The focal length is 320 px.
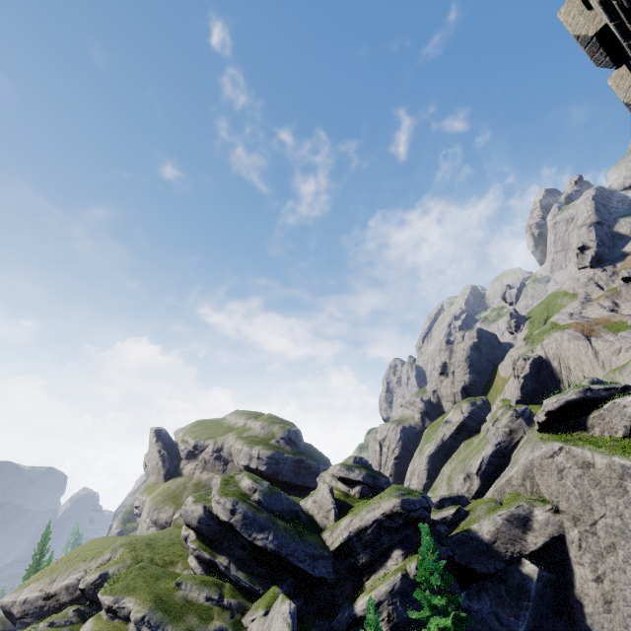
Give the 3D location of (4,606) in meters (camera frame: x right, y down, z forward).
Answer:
(-39.10, 36.62, 39.66)

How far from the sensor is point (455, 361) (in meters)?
79.9

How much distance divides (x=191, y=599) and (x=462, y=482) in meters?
36.6

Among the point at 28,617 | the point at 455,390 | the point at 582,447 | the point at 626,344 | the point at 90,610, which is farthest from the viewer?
the point at 455,390

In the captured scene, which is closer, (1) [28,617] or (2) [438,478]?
(1) [28,617]

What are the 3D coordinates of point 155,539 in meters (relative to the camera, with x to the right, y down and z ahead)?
(-21.33, 29.86, 42.00)

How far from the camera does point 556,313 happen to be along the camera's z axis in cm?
7519

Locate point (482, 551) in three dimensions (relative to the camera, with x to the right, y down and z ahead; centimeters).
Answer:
(1731, 2446, 3269)

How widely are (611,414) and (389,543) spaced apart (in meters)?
26.2

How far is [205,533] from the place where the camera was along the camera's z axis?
116 ft

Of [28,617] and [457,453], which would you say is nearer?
[28,617]

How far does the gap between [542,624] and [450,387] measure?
5117cm

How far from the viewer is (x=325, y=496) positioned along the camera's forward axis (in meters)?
39.1

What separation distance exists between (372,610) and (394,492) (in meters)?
19.3

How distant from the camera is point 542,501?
3319cm

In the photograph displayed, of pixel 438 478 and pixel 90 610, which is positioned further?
pixel 438 478

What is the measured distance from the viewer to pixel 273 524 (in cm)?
3388

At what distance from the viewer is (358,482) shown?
1683 inches

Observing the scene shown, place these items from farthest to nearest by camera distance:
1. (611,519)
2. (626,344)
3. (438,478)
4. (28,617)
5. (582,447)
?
(438,478) → (626,344) → (28,617) → (582,447) → (611,519)

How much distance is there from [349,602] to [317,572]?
3850 mm

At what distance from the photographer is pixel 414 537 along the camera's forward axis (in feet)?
104

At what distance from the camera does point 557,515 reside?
3212 cm

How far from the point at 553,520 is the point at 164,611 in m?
38.4
